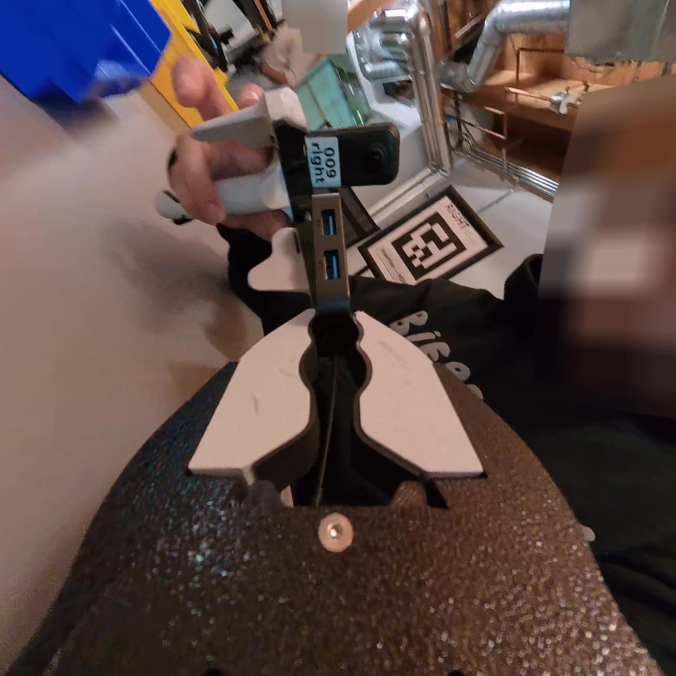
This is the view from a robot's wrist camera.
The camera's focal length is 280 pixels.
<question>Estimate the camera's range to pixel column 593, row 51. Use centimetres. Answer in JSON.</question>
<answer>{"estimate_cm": 163.5}</answer>
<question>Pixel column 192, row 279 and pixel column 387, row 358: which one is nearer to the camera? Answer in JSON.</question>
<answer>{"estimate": "pixel column 387, row 358"}</answer>
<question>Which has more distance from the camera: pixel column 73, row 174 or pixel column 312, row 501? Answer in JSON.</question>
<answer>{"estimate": "pixel column 312, row 501"}</answer>
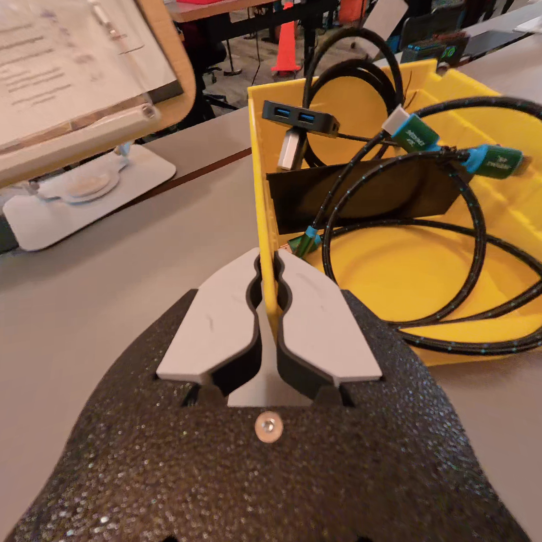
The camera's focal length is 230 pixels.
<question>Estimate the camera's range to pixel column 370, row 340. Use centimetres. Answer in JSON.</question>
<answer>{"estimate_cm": 7.3}</answer>
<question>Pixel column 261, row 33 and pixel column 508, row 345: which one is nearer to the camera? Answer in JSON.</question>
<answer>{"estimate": "pixel column 508, row 345"}</answer>
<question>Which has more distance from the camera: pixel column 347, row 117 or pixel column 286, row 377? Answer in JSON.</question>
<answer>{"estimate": "pixel column 347, row 117"}</answer>
